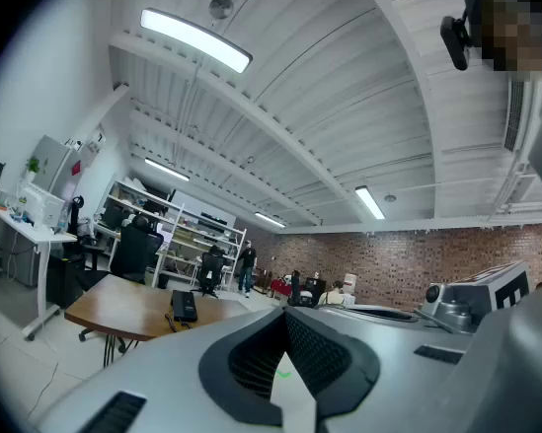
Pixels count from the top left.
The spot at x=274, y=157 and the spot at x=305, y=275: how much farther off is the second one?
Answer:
1.50 m
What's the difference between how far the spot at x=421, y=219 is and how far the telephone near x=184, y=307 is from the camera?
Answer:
1.72 m
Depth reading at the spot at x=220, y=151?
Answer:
2.91 m
